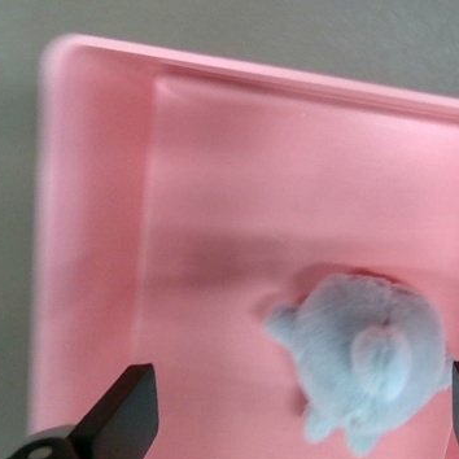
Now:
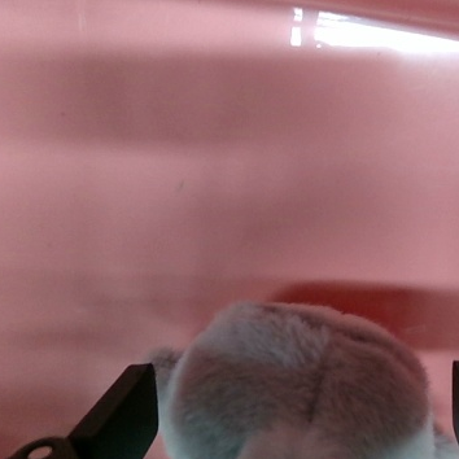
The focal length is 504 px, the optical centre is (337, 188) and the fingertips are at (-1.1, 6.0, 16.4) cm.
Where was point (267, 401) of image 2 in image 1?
[363, 319]
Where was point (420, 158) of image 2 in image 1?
[437, 191]
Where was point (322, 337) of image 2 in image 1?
[386, 291]
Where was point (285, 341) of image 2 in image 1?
[368, 292]
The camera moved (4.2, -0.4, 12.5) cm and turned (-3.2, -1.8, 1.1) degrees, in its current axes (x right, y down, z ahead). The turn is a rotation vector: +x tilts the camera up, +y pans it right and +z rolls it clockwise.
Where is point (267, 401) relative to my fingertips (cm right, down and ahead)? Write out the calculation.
Match in image 1: (363, 319)
Lens distortion: small
Corrected for the turn = (363, 319) rotated by (3.2, 1.8, -1.1) degrees = (381, 289)
Parallax in x = 381 - 267 = 114 px
Pixels from centre = 381 - 337 = 44 px
Depth = (focal length · move right - pixels from centre · move ahead) / parallax = (504 · 4.2 - 44 · 12.5) / 114 = (2116.8 - 550) / 114 = 1566.8 / 114 = 13.7 cm
Right of the camera = (x - centre x) · depth / focal length = (267 - 337) · 13.7 / 504 = -1.9 cm
Down from the camera = (y - centre y) · depth / focal length = (401 - 188) · 13.7 / 504 = 5.8 cm
From the fingertips = (right, down, depth) - fingertips = (-1.9, 5.8, 13.7) - (-1.1, 6.0, 16.4) = (-0.8, -0.2, -2.7) cm
Is that point where the fingertips would close? maybe
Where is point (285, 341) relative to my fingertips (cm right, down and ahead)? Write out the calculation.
Match in image 1: (368, 292)
Lens distortion: small
Corrected for the turn = (368, 292) rotated by (3.2, 1.8, -1.1) degrees = (385, 262)
Parallax in x = 385 - 285 = 100 px
Pixels from centre = 385 - 337 = 48 px
Depth = (focal length · move right - pixels from centre · move ahead) / parallax = (504 · 4.2 - 48 · 12.5) / 100 = (2116.8 - 600) / 100 = 1516.8 / 100 = 15.2 cm
Right of the camera = (x - centre x) · depth / focal length = (285 - 337) · 15.2 / 504 = -1.6 cm
Down from the camera = (y - centre y) · depth / focal length = (341 - 188) · 15.2 / 504 = 4.6 cm
From the fingertips = (right, down, depth) - fingertips = (-1.6, 4.6, 15.2) - (-1.1, 6.0, 16.4) = (-0.5, -1.4, -1.2) cm
Is that point where the fingertips would close? maybe
